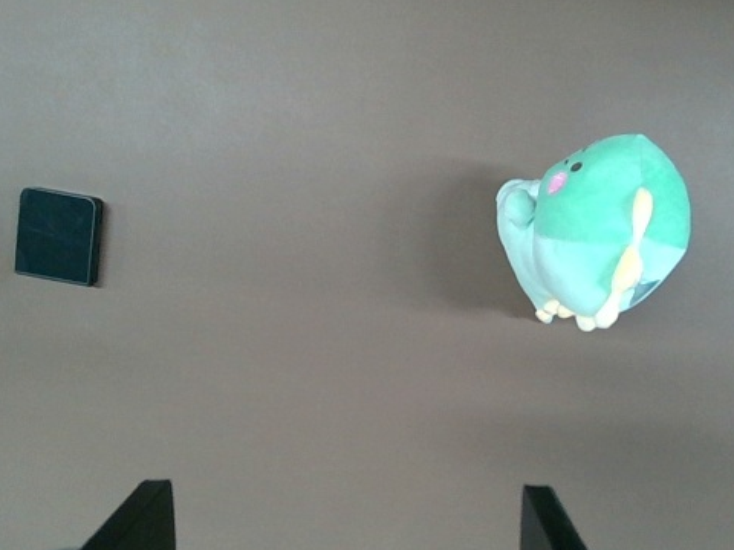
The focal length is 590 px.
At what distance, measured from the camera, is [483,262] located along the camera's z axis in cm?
55.5

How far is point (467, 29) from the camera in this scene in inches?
20.92

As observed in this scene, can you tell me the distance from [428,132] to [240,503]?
0.41 metres

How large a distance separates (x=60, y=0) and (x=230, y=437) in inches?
17.27

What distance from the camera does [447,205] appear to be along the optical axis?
0.55 meters

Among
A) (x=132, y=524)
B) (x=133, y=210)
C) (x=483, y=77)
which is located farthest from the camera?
(x=133, y=210)

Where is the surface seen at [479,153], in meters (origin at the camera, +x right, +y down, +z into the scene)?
(0.104, -0.112, 0.544)

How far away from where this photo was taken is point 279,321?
573 millimetres

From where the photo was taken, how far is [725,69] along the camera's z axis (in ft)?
1.71

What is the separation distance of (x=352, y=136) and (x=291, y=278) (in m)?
0.14

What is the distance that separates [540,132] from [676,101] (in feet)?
0.41

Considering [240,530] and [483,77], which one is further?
[240,530]

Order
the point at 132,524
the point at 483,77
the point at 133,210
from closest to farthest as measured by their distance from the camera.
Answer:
1. the point at 132,524
2. the point at 483,77
3. the point at 133,210

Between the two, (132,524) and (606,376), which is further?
(606,376)

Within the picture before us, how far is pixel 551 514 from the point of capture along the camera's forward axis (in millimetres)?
127

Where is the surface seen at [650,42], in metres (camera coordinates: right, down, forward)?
(0.256, -0.210, 0.522)

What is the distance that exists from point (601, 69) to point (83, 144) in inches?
19.07

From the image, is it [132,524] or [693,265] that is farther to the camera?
[693,265]

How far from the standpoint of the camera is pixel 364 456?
0.58 m

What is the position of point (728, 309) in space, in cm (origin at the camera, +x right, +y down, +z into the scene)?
(34.4, 3.3, 54.4)

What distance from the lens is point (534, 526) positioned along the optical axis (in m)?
0.13

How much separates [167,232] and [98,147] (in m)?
0.10

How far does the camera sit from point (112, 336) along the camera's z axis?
0.59m
